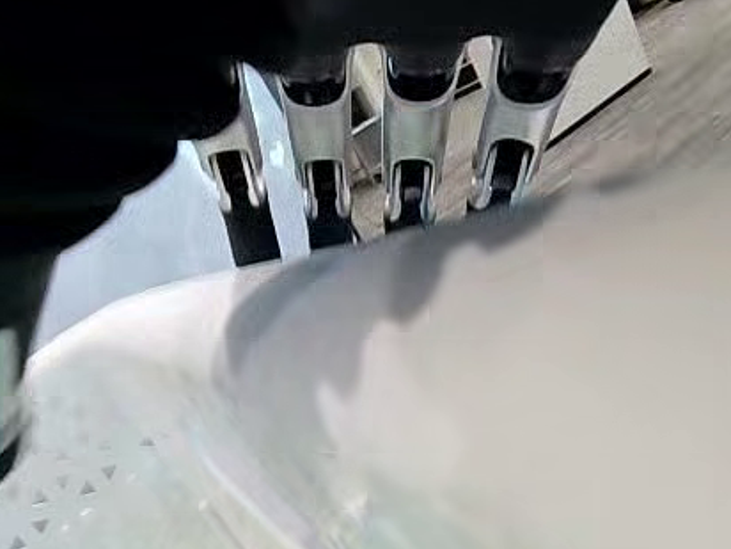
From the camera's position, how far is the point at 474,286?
3.71 inches

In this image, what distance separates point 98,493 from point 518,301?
215 millimetres

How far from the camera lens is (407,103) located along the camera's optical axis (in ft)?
0.47

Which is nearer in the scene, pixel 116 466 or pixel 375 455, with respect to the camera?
pixel 375 455

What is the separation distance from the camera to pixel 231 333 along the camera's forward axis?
126 millimetres

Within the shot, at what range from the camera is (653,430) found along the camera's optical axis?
6.8 cm

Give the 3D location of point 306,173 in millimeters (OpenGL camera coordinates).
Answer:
(-16, 26, -149)

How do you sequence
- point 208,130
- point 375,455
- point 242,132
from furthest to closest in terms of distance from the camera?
point 242,132 > point 375,455 > point 208,130

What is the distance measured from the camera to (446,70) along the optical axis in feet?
0.42

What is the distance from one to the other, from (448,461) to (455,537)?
0.043ft

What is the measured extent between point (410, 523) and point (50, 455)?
0.623 feet

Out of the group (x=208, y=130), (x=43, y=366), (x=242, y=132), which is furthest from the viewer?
(x=43, y=366)

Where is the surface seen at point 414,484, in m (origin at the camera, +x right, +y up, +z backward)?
(0.008, -0.033, -0.086)

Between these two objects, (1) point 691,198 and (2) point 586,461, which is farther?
(1) point 691,198

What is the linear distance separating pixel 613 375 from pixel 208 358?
9.4cm

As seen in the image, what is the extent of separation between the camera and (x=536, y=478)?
72mm

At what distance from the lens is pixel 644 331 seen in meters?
0.08

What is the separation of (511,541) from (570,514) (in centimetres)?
1.0

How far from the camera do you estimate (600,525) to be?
0.07 meters

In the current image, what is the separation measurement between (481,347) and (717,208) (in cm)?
4.4

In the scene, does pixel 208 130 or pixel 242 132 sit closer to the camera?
pixel 208 130

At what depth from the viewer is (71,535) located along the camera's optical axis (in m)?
0.22

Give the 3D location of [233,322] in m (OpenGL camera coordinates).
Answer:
(-0.030, -0.011, -0.127)
